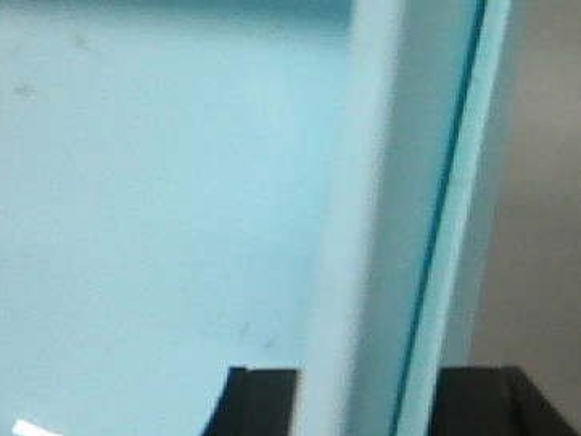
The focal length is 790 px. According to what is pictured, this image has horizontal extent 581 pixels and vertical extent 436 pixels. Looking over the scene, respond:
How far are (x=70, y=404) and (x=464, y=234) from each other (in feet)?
0.464

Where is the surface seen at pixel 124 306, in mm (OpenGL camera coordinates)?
(-43, -23, -216)

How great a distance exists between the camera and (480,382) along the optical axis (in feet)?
0.352

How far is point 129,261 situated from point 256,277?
0.034 m

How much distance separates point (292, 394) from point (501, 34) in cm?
6.8

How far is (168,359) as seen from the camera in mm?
216

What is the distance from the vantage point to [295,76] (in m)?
0.208

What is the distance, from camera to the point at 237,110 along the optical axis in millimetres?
211

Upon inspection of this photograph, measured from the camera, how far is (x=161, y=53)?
0.700 feet

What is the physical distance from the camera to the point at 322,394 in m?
0.082

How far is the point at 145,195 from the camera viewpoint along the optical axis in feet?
0.706

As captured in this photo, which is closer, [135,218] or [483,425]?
[483,425]

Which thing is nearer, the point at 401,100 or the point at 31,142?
the point at 401,100

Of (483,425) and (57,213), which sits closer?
(483,425)

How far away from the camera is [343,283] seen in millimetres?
83

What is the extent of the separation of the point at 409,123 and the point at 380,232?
0.015m

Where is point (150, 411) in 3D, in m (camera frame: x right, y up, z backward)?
(-0.037, -0.051, -0.218)

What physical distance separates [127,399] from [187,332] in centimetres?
2.5

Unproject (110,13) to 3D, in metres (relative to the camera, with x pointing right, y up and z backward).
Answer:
(-0.047, 0.054, -0.215)

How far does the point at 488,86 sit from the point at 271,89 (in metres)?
0.093

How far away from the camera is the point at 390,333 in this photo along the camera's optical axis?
9.6 cm

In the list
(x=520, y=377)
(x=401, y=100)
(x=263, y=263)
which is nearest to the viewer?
(x=401, y=100)

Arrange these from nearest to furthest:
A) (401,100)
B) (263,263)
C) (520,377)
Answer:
(401,100), (520,377), (263,263)
